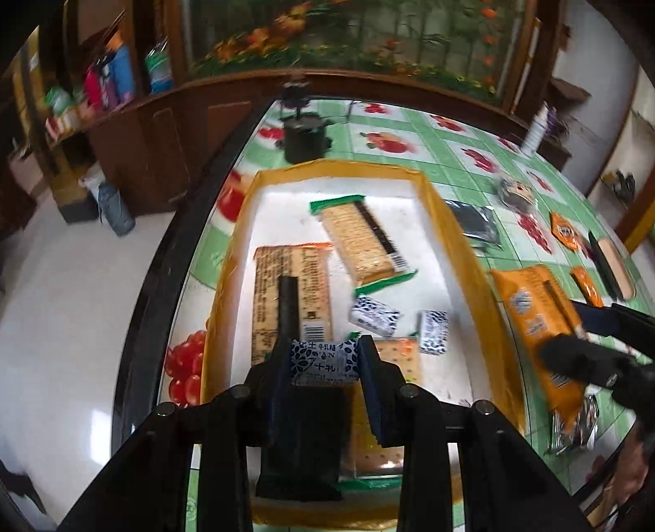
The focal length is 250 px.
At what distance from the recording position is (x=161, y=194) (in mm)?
1221

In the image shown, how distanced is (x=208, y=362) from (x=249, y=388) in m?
0.064

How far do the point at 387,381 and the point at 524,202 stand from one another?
381 millimetres

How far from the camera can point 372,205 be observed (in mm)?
276

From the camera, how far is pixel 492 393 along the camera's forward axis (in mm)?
136

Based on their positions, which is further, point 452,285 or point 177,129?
point 177,129

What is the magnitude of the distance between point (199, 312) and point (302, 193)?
0.557 ft

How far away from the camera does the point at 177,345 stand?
0.454 ft

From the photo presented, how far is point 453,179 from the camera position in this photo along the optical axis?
1.131 ft

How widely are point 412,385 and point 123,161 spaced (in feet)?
5.283

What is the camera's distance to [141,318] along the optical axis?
17.9 cm

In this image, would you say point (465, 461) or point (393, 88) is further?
point (393, 88)

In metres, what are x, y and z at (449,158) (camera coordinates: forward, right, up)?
(0.394, 0.221, 0.197)

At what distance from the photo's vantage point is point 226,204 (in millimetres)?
236

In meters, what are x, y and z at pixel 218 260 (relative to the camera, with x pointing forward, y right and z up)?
(0.192, -0.088, 0.005)

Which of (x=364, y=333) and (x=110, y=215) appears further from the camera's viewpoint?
(x=110, y=215)

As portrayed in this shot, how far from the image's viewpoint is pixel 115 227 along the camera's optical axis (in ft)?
3.690

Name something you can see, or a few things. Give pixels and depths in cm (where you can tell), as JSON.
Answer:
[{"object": "pale tray", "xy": [426, 255], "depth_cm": 23.8}, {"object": "white floor", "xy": [58, 312]}, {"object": "table", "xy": [458, 147], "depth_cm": 43.7}]
